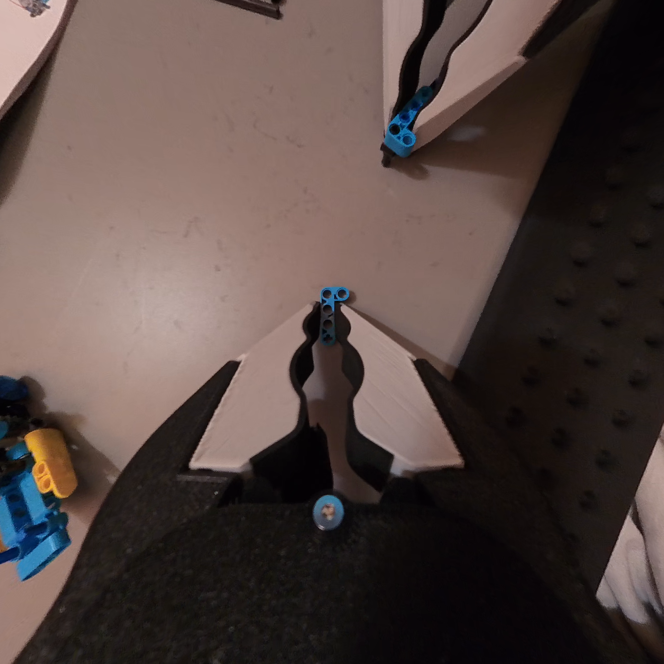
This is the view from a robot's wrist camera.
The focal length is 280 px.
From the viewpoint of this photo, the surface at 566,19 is 8.7 centimeters away.
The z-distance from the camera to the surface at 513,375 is 13.6 centimeters.
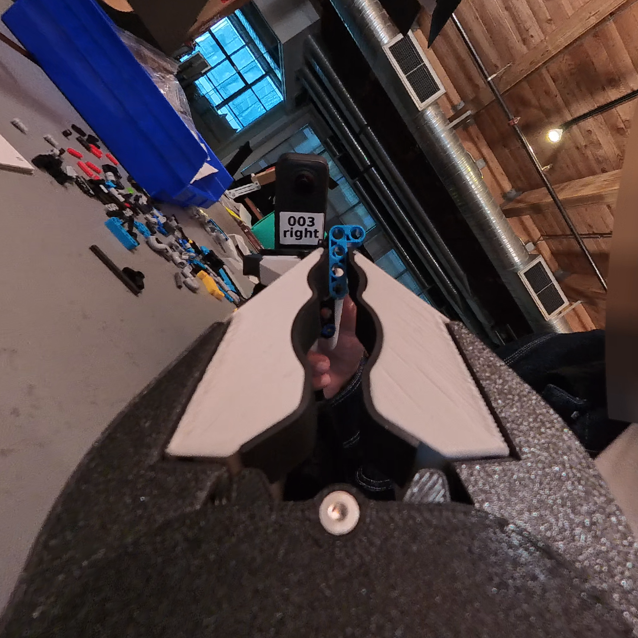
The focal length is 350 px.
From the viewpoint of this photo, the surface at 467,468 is 6.3 centimeters away.
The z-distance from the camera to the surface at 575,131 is 282.3 centimeters.
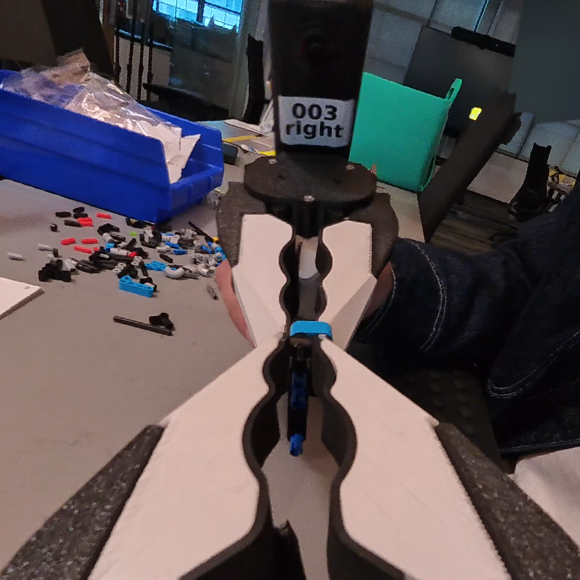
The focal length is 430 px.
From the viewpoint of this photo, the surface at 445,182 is 118.6 centimeters away.
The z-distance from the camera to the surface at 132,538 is 6.4 centimeters.
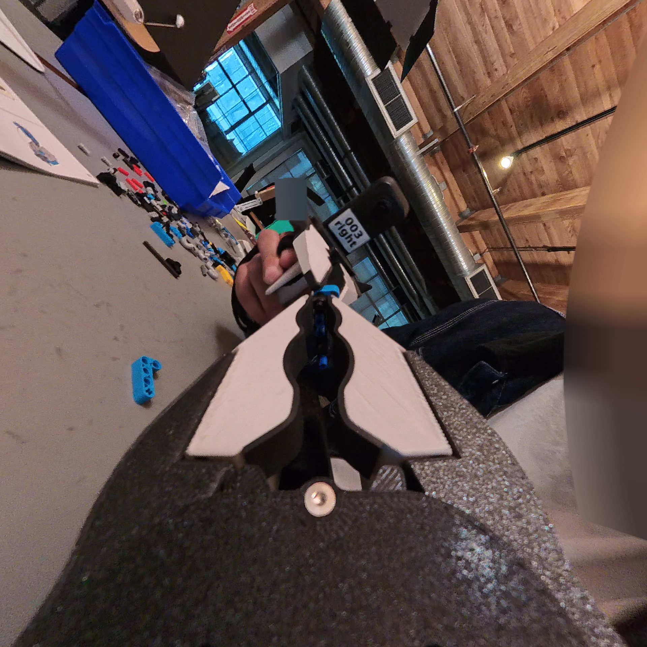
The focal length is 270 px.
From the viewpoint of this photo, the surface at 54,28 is 208.8 centimeters away.
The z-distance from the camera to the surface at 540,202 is 292.2 centimeters.
